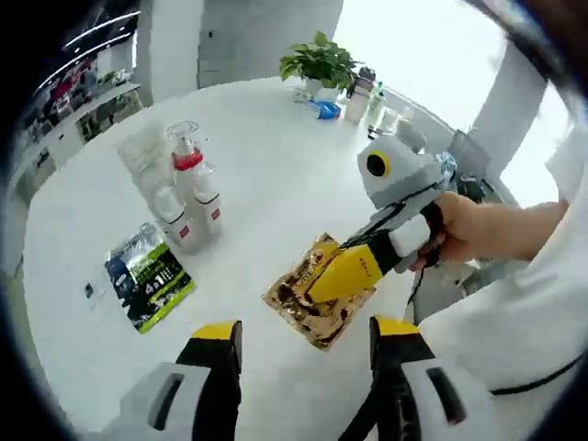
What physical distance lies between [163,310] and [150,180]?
0.162 metres

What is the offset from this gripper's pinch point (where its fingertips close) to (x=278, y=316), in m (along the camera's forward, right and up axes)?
(0.112, -0.028, -0.058)

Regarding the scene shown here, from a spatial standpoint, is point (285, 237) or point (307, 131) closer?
point (285, 237)

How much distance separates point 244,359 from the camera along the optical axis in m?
0.192

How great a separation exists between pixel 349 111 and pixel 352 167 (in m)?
0.383

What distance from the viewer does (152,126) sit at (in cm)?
13.7

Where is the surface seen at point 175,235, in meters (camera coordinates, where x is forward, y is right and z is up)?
(0.204, -0.158, -0.003)

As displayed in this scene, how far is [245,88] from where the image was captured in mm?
779

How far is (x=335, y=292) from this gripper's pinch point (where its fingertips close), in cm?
2.8

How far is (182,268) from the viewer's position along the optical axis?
22.7cm

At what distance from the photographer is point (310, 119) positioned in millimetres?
625

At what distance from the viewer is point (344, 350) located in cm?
22.6

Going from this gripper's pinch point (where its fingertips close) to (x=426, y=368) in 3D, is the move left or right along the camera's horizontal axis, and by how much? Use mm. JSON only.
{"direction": "right", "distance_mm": 51}

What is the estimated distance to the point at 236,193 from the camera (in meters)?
0.340

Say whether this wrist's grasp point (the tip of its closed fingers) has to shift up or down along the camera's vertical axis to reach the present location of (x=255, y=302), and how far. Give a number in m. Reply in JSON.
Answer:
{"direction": "down", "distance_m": 0.041}

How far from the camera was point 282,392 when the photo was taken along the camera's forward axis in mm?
176

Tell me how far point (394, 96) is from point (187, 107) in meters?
1.946

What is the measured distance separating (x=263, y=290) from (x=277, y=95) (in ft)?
2.950

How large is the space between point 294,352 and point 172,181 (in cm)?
25.9

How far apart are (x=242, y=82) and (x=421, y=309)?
1581mm

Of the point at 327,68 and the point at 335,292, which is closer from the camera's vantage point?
the point at 335,292

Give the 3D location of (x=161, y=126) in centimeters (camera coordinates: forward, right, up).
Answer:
(14.5, -15.4, 11.6)

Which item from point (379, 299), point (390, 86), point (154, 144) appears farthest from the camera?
point (390, 86)

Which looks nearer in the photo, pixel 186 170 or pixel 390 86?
pixel 186 170

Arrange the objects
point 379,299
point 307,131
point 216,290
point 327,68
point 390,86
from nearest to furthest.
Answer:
point 216,290 → point 379,299 → point 307,131 → point 327,68 → point 390,86

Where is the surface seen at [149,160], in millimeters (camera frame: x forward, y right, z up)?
(142, -156, 74)

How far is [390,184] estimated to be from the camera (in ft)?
0.535
